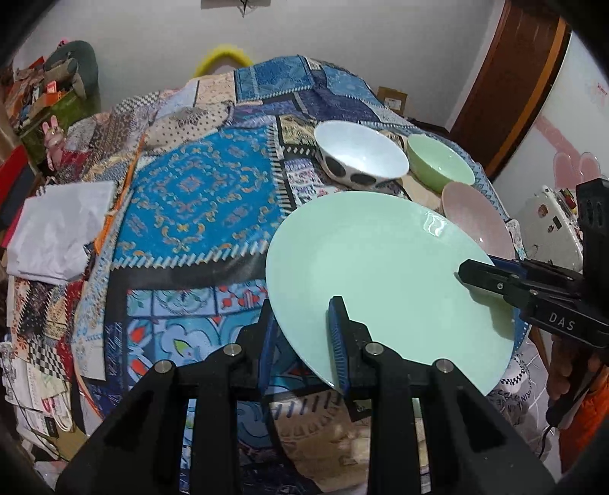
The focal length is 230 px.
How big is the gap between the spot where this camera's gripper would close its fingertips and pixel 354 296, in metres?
0.029

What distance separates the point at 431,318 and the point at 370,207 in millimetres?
90

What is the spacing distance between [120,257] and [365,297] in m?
0.257

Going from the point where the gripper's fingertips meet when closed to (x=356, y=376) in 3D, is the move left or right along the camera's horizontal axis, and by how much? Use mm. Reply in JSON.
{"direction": "right", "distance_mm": 17}

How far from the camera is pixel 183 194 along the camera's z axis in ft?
0.901

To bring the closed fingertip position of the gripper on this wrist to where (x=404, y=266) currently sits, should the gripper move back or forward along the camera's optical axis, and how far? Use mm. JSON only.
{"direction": "forward", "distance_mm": 20}

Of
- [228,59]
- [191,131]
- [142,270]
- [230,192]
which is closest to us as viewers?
[142,270]

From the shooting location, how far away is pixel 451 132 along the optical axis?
1.846 m

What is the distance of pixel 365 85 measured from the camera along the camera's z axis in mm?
705

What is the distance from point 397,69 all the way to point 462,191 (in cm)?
174.1

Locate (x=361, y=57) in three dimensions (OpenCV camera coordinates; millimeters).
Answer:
(398, -1343, 1228)

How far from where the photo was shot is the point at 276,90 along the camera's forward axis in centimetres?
61.8

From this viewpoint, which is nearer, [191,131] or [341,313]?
[341,313]

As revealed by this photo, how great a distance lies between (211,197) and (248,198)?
48mm

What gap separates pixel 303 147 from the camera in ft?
1.108

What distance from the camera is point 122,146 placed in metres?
0.593

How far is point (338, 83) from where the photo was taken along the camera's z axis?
63.8cm

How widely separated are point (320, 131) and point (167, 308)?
0.297 metres

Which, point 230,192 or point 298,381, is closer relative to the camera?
point 298,381

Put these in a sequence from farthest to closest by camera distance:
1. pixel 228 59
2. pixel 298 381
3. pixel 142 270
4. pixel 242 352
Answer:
pixel 228 59, pixel 142 270, pixel 298 381, pixel 242 352

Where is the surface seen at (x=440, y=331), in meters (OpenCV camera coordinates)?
(0.088, 0.056, 0.127)

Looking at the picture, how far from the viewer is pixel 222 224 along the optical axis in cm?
25.8

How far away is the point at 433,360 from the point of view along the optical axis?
0.115 metres

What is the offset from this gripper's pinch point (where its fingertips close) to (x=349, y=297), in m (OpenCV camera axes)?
(0.026, -0.005, 0.001)

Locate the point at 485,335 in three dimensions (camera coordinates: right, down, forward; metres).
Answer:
(0.131, 0.065, 0.123)

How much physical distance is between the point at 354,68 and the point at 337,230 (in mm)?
1748

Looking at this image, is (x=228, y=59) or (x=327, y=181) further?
(x=228, y=59)
